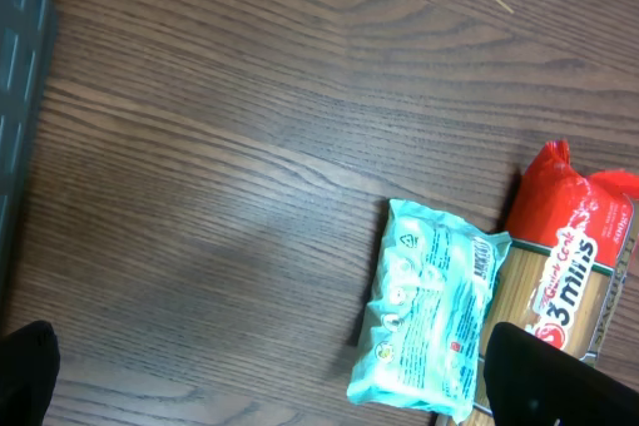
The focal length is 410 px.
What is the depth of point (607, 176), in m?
0.270
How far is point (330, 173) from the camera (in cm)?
26.8
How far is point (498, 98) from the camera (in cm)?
27.9
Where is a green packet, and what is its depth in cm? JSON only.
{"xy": [441, 258], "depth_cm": 25.0}
